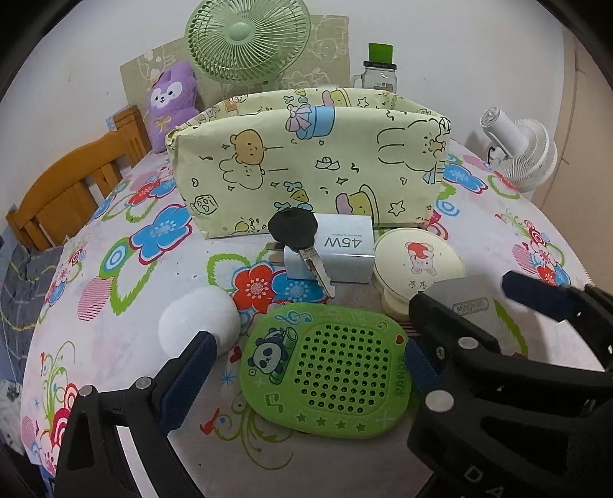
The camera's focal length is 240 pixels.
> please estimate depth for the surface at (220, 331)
0.121 m
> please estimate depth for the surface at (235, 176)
0.144 m
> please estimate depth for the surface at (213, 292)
0.134 m
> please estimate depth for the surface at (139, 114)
0.398 m
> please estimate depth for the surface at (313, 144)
0.128 m
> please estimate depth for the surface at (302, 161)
0.136 m
